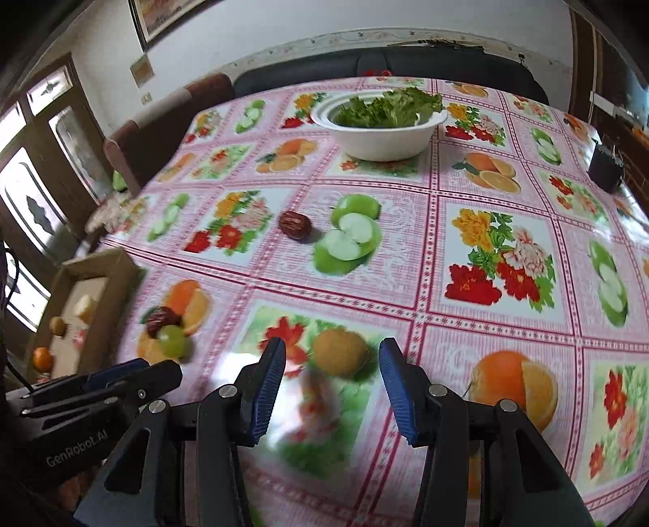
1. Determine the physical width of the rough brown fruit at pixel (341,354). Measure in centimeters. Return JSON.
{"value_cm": 2.9}
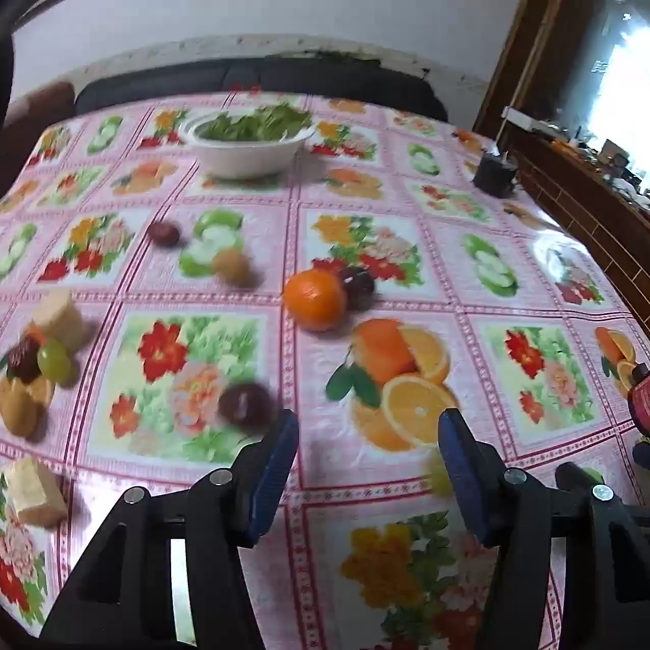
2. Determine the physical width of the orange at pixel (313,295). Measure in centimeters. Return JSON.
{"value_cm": 3.3}
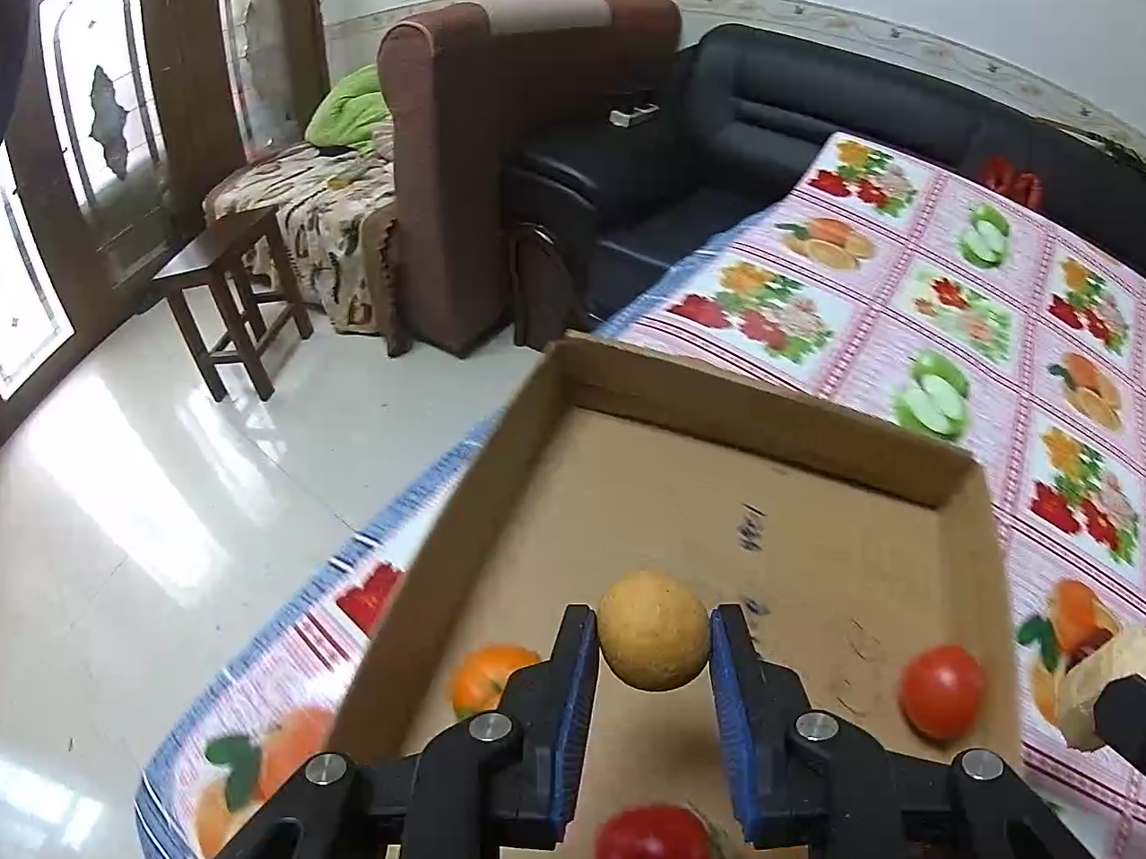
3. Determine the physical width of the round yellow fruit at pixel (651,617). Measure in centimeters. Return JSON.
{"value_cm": 2.4}
